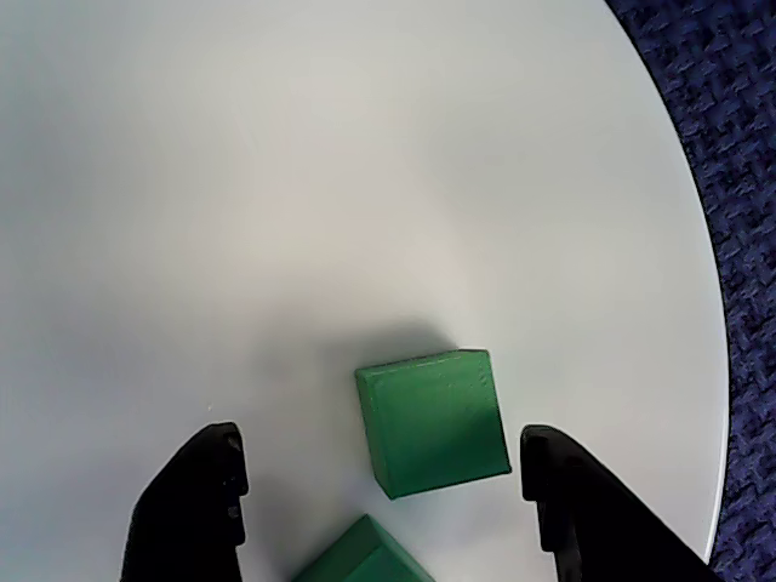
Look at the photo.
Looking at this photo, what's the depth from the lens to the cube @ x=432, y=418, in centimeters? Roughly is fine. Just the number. 11
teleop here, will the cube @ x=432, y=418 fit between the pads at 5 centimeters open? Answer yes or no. yes
